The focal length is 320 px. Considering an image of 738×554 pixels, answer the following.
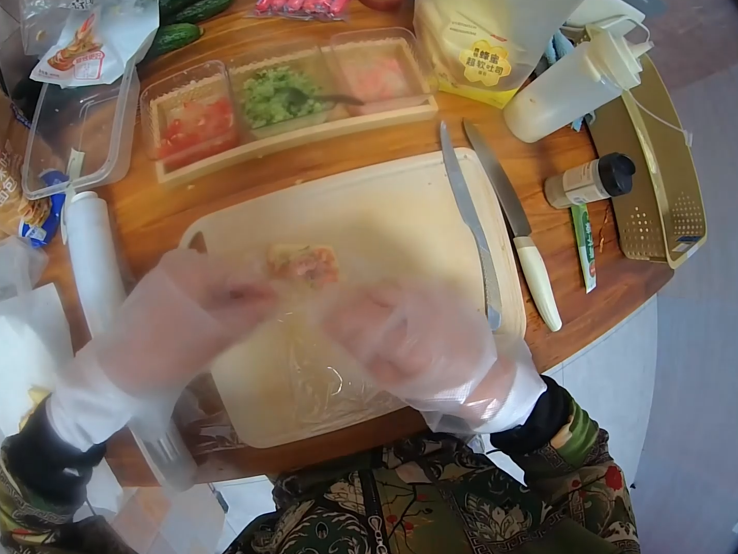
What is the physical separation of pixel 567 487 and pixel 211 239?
0.406 m

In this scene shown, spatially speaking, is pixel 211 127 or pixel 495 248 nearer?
pixel 211 127

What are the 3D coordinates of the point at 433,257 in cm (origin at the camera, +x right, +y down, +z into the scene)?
(6.3, -1.9, 30.7)

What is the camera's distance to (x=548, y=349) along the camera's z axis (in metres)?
0.345

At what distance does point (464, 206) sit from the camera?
12.35 inches

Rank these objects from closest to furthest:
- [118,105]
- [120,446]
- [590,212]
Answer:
[118,105] < [120,446] < [590,212]

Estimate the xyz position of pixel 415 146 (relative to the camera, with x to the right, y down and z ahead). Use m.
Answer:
(0.051, -0.136, 0.313)

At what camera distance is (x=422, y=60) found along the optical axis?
27.9 centimetres

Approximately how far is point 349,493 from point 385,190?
279 mm

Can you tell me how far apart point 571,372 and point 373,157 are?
139.5cm

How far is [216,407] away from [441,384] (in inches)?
8.80

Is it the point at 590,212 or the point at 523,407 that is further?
the point at 590,212

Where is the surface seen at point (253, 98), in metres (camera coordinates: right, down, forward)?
(-0.105, -0.171, 0.254)

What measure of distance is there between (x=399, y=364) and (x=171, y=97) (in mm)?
324

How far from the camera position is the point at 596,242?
36.4 cm

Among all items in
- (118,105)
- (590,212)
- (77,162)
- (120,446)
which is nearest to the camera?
(118,105)

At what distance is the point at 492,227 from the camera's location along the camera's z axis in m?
0.319

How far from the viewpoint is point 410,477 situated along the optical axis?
0.847 ft

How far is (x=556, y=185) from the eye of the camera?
31.9cm

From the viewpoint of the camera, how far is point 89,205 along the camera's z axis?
21.7cm

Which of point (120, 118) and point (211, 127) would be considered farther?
point (211, 127)

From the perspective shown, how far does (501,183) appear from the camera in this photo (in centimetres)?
33.0

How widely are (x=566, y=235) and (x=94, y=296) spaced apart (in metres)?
0.535
